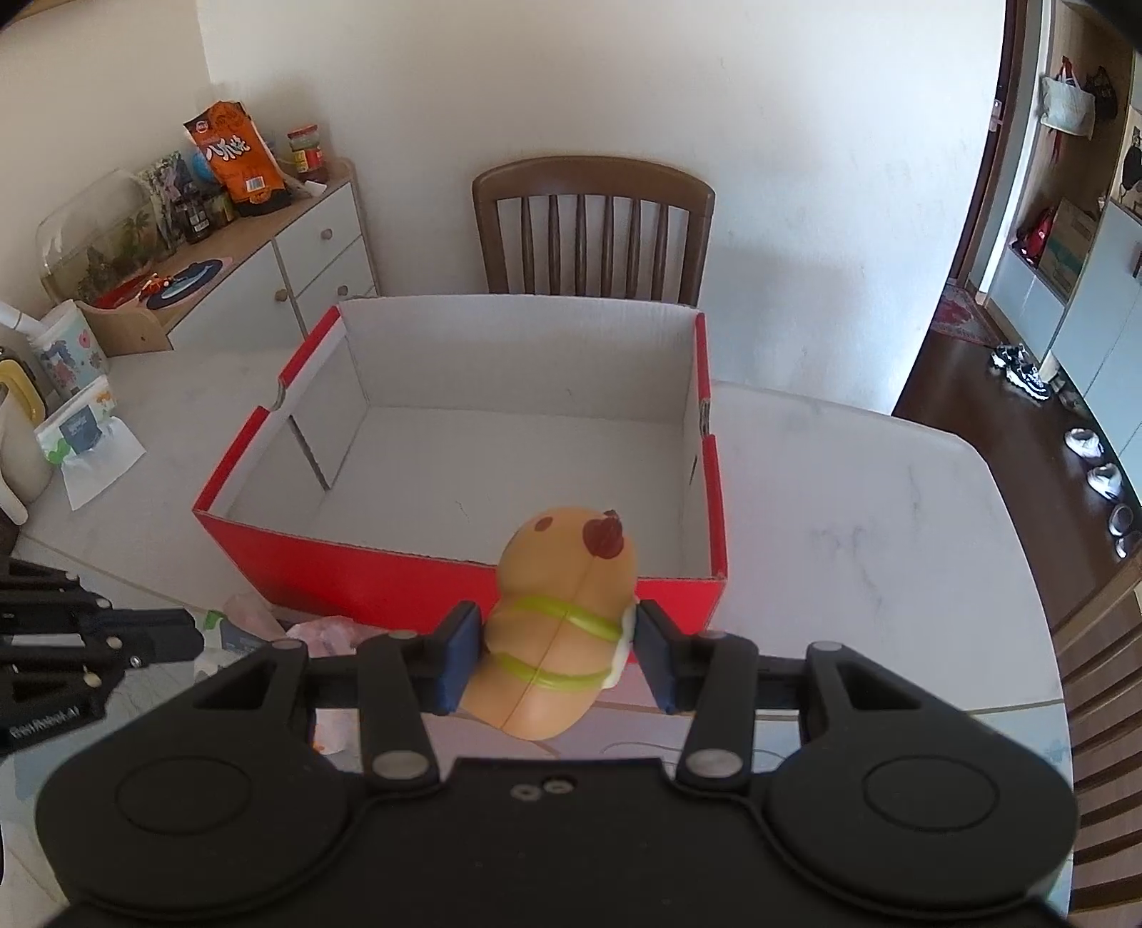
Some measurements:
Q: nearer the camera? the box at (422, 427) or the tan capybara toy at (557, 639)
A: The tan capybara toy, it seems.
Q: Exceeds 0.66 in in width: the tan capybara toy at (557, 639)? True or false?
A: True.
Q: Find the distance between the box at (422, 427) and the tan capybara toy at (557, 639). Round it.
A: They're about 0.33 m apart.
